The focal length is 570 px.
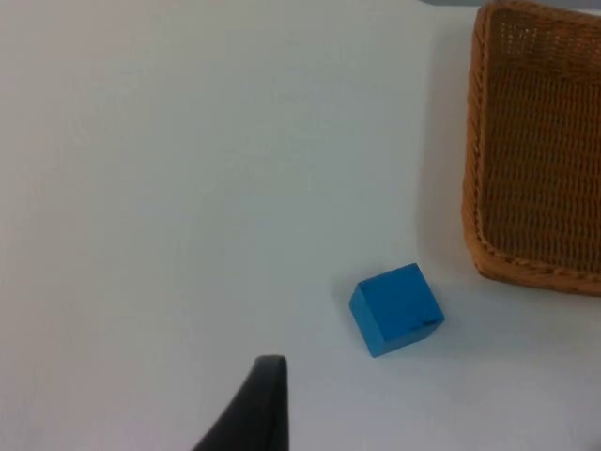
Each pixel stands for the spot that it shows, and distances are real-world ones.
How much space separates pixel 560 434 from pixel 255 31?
18.13 inches

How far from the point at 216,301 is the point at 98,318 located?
0.294ft

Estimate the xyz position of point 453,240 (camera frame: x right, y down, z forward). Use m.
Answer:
(0.129, 0.004, 0.502)

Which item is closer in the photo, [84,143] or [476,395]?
[476,395]

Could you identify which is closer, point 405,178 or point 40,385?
point 40,385

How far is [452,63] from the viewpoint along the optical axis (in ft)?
1.96

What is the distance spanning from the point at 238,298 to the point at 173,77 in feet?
0.78

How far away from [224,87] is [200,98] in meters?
0.03

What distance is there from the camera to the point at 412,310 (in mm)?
416

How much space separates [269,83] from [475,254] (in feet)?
0.87

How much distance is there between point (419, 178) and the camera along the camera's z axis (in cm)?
52.8

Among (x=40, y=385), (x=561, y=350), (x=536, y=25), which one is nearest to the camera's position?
(x=40, y=385)

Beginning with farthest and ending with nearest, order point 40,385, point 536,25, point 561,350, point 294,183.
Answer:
1. point 536,25
2. point 294,183
3. point 561,350
4. point 40,385

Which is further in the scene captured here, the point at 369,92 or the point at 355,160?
the point at 369,92

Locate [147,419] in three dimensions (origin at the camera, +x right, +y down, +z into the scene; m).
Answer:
(-0.111, 0.131, 0.414)

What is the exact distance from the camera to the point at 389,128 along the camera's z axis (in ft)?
1.81

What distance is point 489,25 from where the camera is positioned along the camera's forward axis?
53.3cm

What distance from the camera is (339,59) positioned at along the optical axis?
0.59 m

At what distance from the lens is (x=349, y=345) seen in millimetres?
451

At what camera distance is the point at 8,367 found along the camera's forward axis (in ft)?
1.38

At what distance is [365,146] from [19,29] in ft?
1.17

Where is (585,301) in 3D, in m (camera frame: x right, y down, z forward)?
(0.235, 0.054, 0.486)

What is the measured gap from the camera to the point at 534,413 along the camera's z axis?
1.442 feet
